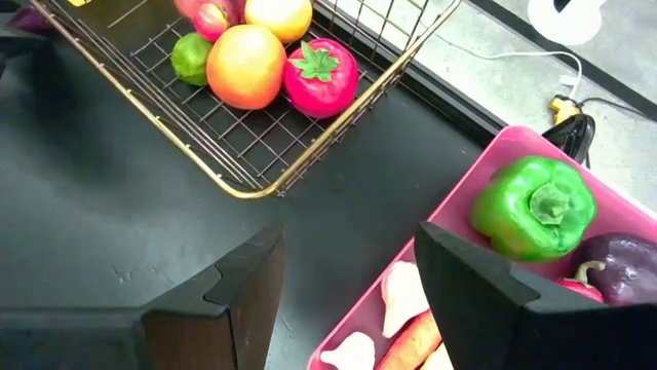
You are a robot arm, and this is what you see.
Is the width of the orange fruit at (247,52) under 0.2 metres? True or false?

True.

Is the orange fruit at (247,52) on the right-hand or left-hand side of the purple eggplant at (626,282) in this picture?

Left.

With the red pointed pepper at (578,282) as the goal, is the required motion of the carrot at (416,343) to the left or to the right in the image?

Right.

Horizontal direction for moving the green pepper at (535,209) to the carrot? (left/right)

Left.

Regarding the picture, is the carrot down or up from the red pointed pepper at (578,282)?

Down.

quick one: in the image, would the orange fruit at (247,52) go down or up to get to the red pointed pepper at (578,282)?

Down.

